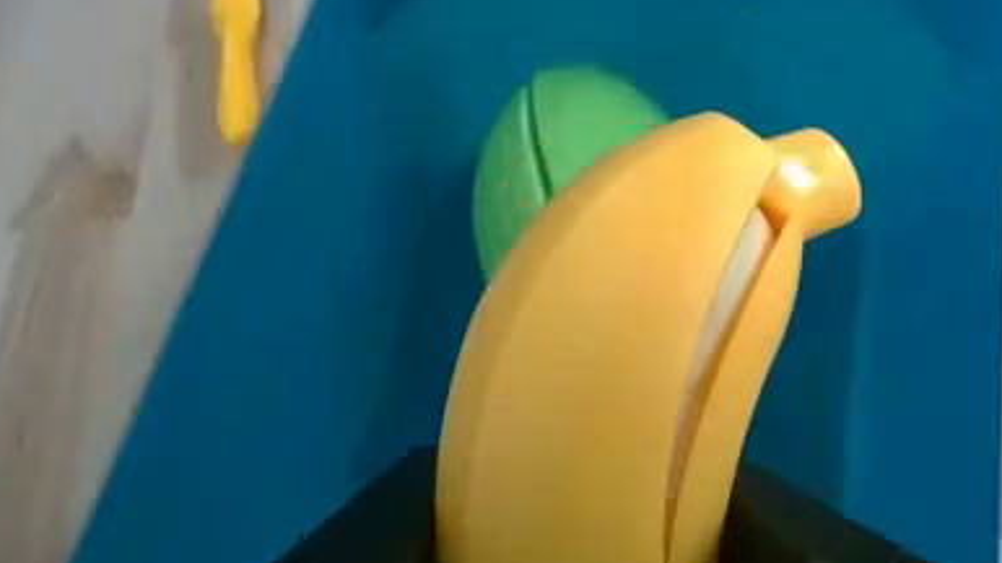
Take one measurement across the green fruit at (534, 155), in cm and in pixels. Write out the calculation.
True span ≈ 4.1 cm
Opposite edges: (472, 210), (622, 79)
Apparent span = √((622 − 472)² + (210 − 79)²) = 199 px
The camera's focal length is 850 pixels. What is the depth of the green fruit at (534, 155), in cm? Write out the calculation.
Distance from the camera = focal length × true span / apparent span = 850 × 4.1 / 199 = 17.5 cm
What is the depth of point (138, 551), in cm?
13.2
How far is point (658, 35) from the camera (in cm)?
18.2
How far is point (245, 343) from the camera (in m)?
0.153
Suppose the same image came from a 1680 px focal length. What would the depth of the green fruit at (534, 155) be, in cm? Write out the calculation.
Distance from the camera = focal length × true span / apparent span = 1680 × 4.1 / 199 = 34.6 cm
